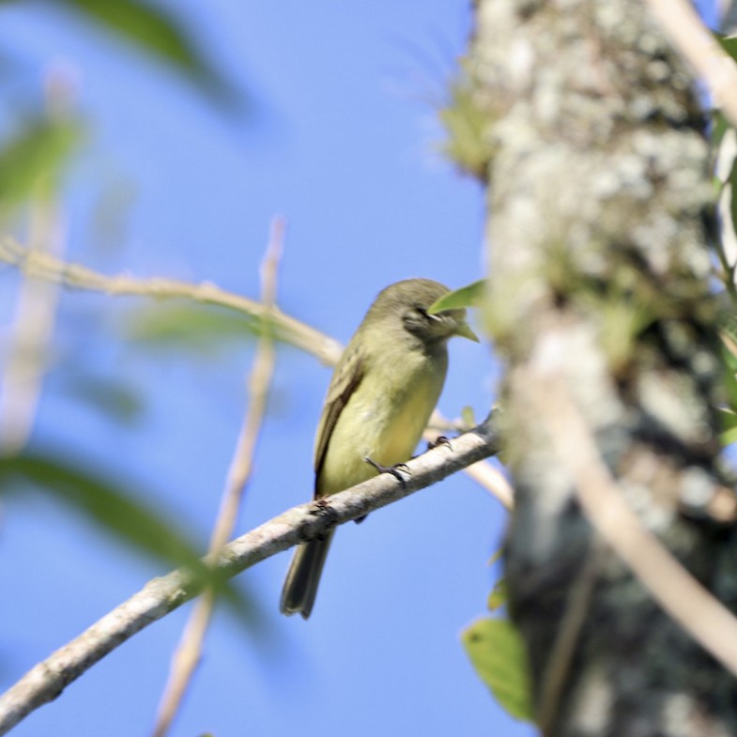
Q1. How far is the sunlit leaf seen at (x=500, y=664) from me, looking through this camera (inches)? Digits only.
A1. 27.6

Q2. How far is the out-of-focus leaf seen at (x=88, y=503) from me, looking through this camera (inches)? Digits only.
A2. 18.7

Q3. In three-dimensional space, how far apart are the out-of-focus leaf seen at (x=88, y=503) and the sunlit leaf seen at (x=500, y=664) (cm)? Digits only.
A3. 27.2

